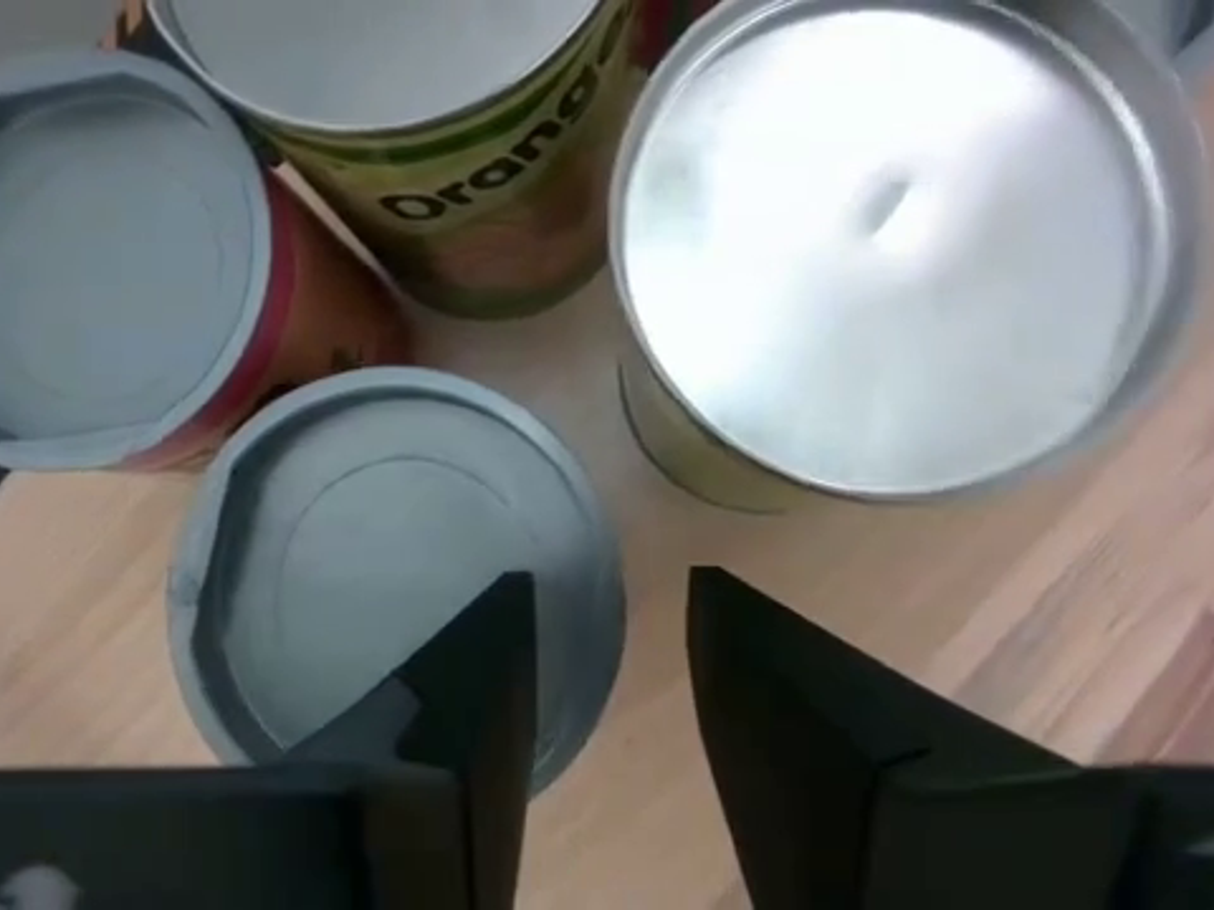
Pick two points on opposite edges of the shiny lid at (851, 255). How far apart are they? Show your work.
Physical size ≈ 6.6 cm
Opposite edges: (613, 255), (1195, 255)
Size in the image = 1195 - 613 = 582 px
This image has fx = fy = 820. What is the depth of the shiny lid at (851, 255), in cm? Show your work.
Distance = focal length * physical size / size in the image = 820 * 6.6 / 582 = 9.3 cm
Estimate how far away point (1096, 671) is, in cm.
31.5
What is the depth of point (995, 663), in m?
0.318
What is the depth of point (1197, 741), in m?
0.309
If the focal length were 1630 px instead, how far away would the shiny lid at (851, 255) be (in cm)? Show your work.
Distance = focal length * physical size / size in the image = 1630 * 6.6 / 582 = 18.5 cm
